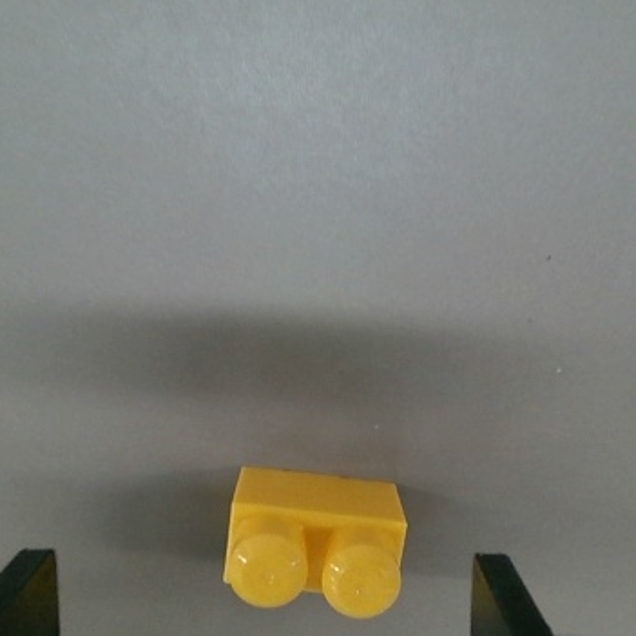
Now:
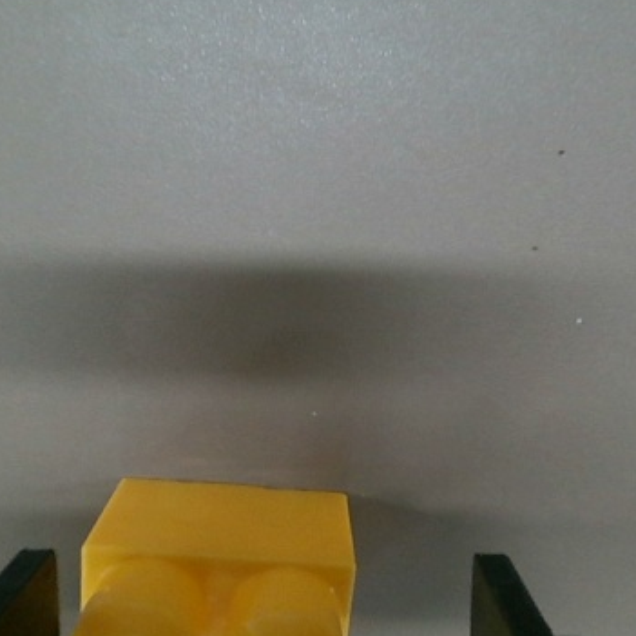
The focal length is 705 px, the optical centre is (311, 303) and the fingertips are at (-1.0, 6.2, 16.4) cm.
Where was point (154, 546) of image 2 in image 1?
[274, 507]
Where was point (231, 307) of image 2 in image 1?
[309, 351]
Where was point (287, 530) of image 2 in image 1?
[359, 503]
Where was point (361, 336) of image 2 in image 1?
[404, 375]
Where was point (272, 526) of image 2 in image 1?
[349, 500]
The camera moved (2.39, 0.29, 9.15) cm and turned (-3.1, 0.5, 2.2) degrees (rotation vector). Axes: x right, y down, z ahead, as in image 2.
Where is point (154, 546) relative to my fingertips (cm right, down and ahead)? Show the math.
Match in image 1: (274, 507)
Lens distortion: small
Corrected for the turn = (274, 507) rotated by (3.1, -0.5, -2.2) degrees = (275, 468)
Parallax in x = 275 - 154 = 121 px
Pixels from centre = 275 - 311 = -36 px
Depth = (focal length * move right - pixels from centre * move ahead) / parallax = (705 * 2.39 - (-36) * 9.15) / 121 = (1684.95 - (-329.4)) / 121 = 2014.35 / 121 = 16.6 cm
Right of the camera = (x - centre x) * depth / focal length = (154 - 311) * 16.6 / 705 = -3.7 cm
Down from the camera = (y - centre y) * depth / focal length = (546 - 303) * 16.6 / 705 = 5.7 cm
From the fingertips = (right, down, depth) - fingertips = (-3.7, 5.7, 16.6) - (-1.0, 6.2, 16.4) = (-2.7, -0.5, 0.2) cm
Would closing now pinch that exact spot? maybe
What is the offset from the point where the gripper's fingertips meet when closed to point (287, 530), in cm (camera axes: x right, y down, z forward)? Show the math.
Match in image 1: (359, 503)
Lens distortion: small
Corrected for the turn = (359, 503) rotated by (3.1, -0.5, -2.2) degrees = (359, 460)
Parallax in x = 359 - 287 = 72 px
Pixels from centre = 359 - 311 = 48 px
Depth = (focal length * move right - pixels from centre * move ahead) / parallax = (705 * 2.39 - 48 * 9.15) / 72 = (1684.95 - 439.2) / 72 = 1245.75 / 72 = 17.3 cm
Right of the camera = (x - centre x) * depth / focal length = (287 - 311) * 17.3 / 705 = -0.6 cm
Down from the camera = (y - centre y) * depth / focal length = (530 - 303) * 17.3 / 705 = 5.6 cm
From the fingertips = (right, down, depth) - fingertips = (-0.6, 5.6, 17.3) - (-1.0, 6.2, 16.4) = (0.4, -0.6, 0.9) cm
Would closing now pinch that exact spot? maybe
